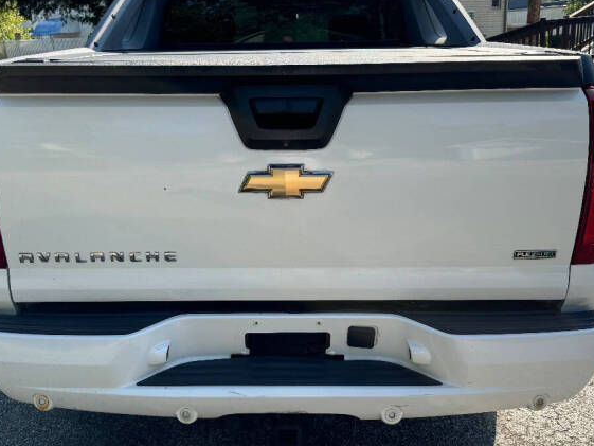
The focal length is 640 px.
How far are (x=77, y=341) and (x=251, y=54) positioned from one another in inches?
48.3

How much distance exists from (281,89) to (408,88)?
413 millimetres

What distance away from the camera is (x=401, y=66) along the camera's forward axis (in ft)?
6.74

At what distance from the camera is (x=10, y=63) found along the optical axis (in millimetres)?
2063

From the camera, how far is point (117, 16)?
338 cm

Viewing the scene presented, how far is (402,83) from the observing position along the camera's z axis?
6.79ft

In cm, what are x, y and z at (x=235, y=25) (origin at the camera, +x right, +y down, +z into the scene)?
(-39, -124, 397)

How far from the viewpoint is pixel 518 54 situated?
7.43 feet

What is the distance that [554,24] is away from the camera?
1491cm

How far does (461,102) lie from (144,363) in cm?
136

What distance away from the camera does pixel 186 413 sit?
2.16 meters

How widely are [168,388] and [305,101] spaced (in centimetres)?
106

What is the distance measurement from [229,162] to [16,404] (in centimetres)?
208

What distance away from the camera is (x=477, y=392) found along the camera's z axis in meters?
2.17

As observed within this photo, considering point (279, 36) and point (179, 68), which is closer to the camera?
point (179, 68)

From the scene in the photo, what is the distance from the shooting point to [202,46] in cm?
385

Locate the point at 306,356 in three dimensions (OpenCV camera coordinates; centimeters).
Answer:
(3, 47, 226)

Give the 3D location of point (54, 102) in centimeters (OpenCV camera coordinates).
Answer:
(-80, -40, 205)

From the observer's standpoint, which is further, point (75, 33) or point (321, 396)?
point (75, 33)

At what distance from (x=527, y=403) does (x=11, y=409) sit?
8.18ft

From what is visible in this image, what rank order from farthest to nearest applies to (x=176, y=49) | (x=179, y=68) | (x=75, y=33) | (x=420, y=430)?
(x=75, y=33), (x=176, y=49), (x=420, y=430), (x=179, y=68)

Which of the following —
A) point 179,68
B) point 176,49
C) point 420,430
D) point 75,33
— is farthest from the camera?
point 75,33
